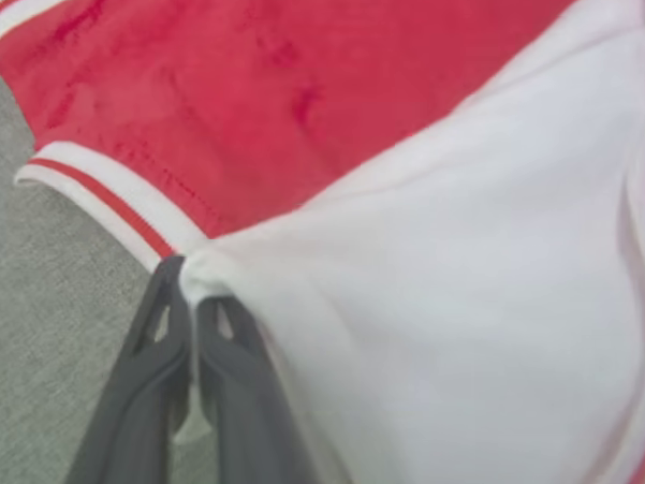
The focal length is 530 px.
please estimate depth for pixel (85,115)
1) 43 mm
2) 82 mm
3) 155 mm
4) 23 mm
3
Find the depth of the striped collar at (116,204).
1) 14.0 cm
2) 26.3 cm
1
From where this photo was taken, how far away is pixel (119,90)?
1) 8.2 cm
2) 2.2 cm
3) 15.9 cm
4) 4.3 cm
3
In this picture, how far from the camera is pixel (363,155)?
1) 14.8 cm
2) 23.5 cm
1
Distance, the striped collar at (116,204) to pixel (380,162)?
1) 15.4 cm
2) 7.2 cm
2
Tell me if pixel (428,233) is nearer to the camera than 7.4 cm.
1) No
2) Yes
1
